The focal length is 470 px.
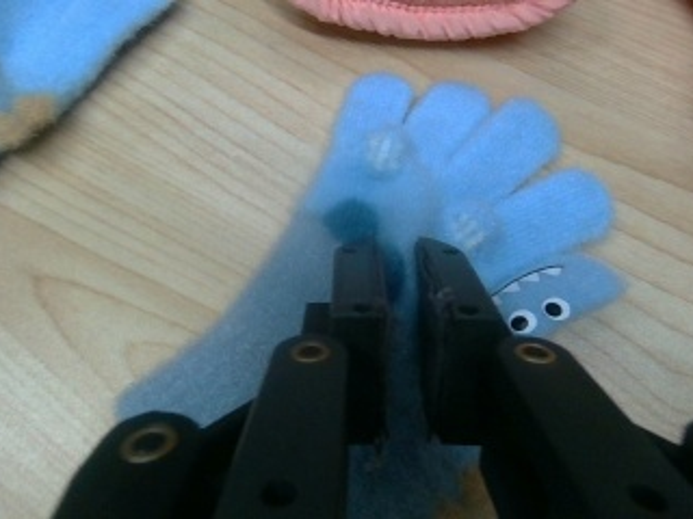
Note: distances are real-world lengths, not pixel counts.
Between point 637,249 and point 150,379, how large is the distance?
0.414 ft

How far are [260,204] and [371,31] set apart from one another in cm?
7.2

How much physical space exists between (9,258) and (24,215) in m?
0.01

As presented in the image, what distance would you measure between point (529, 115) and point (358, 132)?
51mm

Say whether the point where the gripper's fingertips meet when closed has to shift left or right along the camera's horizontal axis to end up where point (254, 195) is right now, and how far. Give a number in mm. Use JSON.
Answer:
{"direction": "left", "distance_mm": 34}

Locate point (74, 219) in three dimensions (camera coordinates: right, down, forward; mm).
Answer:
(-72, -11, 123)

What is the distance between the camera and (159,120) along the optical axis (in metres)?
0.14

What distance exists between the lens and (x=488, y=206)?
10.7cm

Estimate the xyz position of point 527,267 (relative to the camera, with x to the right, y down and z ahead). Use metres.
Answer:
(0.039, 0.002, 0.101)

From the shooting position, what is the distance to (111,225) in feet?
0.40

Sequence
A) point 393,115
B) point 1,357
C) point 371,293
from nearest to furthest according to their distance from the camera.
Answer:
point 371,293
point 1,357
point 393,115

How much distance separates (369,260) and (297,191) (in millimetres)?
44

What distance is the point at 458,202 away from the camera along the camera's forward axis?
0.354ft

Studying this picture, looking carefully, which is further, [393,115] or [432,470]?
[393,115]

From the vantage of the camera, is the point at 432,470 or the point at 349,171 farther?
the point at 349,171

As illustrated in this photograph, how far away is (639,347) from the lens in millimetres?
113

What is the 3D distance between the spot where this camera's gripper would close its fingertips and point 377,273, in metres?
0.03

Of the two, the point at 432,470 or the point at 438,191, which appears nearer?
the point at 432,470

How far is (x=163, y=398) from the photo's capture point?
0.10 meters

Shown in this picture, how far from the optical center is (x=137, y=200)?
12.6 centimetres

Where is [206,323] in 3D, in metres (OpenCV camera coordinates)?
(-0.034, 0.015, 0.113)

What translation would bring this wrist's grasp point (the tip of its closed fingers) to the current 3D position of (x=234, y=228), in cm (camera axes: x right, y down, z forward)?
(-3.8, -1.7, 1.1)

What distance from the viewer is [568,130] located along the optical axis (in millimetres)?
138

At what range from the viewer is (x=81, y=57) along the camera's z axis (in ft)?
0.44

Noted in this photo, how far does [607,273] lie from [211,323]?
0.10 m

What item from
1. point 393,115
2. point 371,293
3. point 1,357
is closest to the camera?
point 371,293

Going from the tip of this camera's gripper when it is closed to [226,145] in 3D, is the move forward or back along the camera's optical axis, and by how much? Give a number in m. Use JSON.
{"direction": "forward", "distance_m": 0.021}
